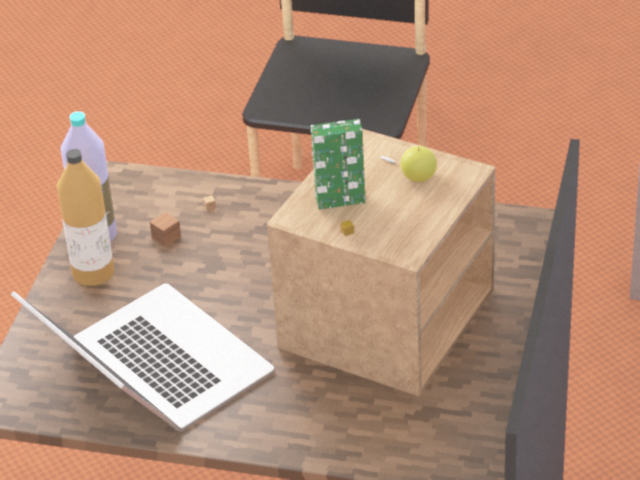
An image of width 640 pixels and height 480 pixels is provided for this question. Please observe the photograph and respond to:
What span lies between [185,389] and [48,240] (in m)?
1.866

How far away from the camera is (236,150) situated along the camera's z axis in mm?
5697

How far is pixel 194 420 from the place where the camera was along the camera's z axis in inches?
141.03

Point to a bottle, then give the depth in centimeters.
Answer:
(85, 222), 380.4 centimeters

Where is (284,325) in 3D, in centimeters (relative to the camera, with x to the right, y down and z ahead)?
(-6.9, 16.7, 368.7)

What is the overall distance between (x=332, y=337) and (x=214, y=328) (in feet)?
0.892

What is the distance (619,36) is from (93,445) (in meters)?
3.036

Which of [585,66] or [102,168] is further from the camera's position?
[585,66]

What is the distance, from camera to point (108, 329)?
12.426ft

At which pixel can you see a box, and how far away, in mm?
[338, 164], 3504 mm

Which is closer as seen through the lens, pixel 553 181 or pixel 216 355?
pixel 216 355

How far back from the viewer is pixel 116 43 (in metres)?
6.173

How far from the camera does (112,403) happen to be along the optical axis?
11.949 ft

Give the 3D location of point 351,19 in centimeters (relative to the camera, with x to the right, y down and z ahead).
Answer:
(10.4, -72.5, 621.4)

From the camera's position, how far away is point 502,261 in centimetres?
390.6

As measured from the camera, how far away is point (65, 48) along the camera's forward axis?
6165 mm

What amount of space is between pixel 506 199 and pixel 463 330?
1754 mm

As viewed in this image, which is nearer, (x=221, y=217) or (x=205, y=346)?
(x=205, y=346)

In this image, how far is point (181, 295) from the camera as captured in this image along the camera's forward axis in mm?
3856
